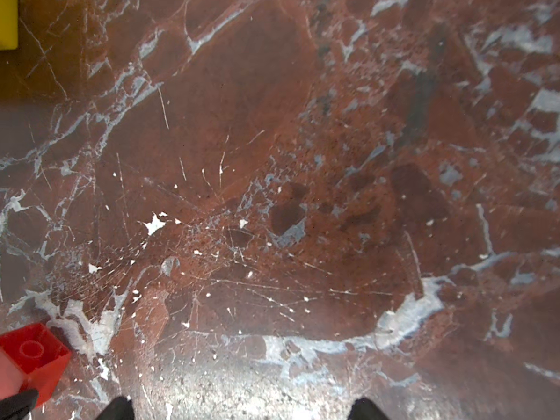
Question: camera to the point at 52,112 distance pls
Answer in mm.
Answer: about 183mm

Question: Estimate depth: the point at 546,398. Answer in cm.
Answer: about 13.9cm

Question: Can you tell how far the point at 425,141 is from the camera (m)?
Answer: about 0.148m

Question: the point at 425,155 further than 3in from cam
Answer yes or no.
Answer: yes

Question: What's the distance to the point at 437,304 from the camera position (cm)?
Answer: about 14.7cm

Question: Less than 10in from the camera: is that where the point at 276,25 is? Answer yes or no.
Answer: yes

